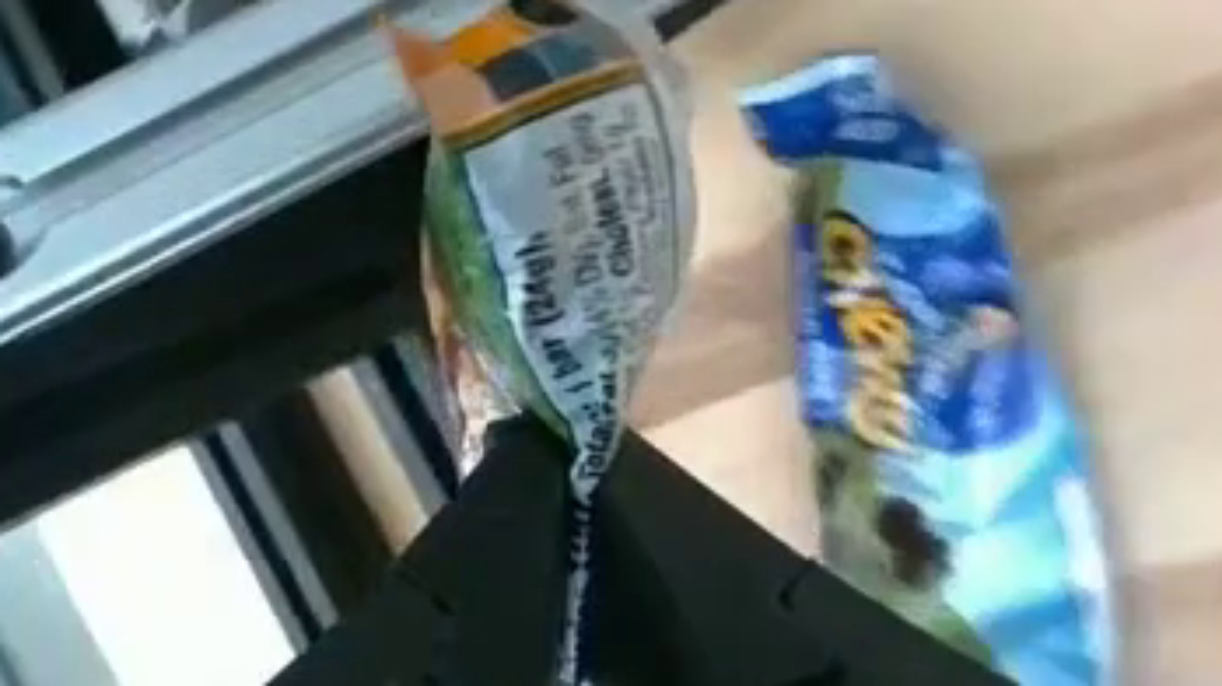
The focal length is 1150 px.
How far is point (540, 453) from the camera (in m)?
0.10
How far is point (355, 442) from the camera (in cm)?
22.8
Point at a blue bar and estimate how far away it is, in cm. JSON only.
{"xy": [929, 365], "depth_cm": 14.4}
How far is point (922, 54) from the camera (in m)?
0.15
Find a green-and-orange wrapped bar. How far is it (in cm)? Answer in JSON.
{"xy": [551, 190], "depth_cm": 9.1}
